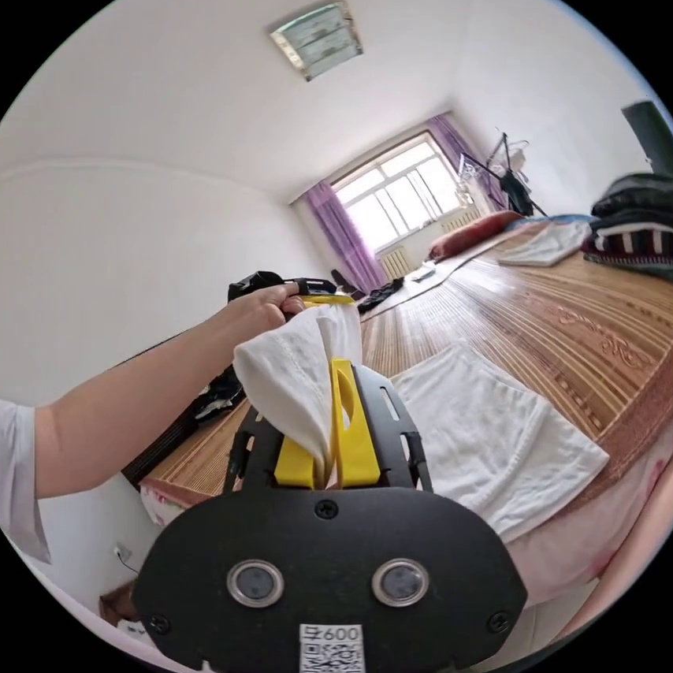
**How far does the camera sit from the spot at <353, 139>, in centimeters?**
Approximately 296.1cm.

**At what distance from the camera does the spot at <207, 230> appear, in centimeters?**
Approximately 224.7cm.

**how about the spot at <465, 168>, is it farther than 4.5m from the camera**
Nope.

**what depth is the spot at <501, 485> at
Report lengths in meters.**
Approximately 0.215m.

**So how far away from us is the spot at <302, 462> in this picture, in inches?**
Approximately 2.6in.

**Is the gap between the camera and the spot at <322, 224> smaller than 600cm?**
Yep.

